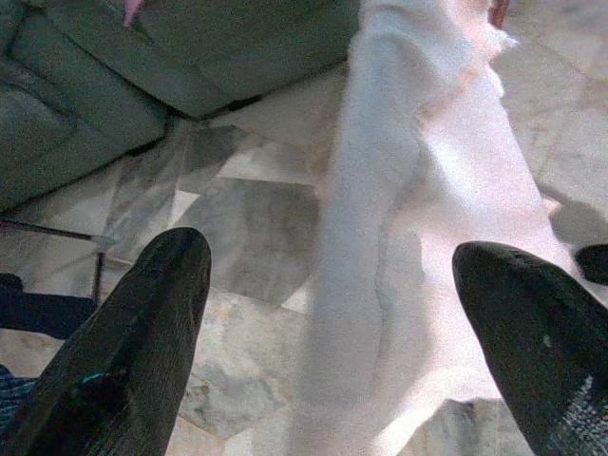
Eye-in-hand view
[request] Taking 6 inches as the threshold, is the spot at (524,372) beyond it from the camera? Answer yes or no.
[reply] no
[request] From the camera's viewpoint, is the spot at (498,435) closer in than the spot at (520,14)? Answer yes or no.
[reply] yes
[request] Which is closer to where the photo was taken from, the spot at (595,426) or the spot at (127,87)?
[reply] The spot at (595,426), by the look of it.
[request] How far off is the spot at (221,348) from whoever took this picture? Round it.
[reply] 34 inches from the camera.
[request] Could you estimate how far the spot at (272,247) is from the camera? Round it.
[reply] Maybe 36 inches.
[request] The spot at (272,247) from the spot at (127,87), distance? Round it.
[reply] They're about 23 inches apart.
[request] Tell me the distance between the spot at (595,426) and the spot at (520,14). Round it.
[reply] I'd say 42 inches.
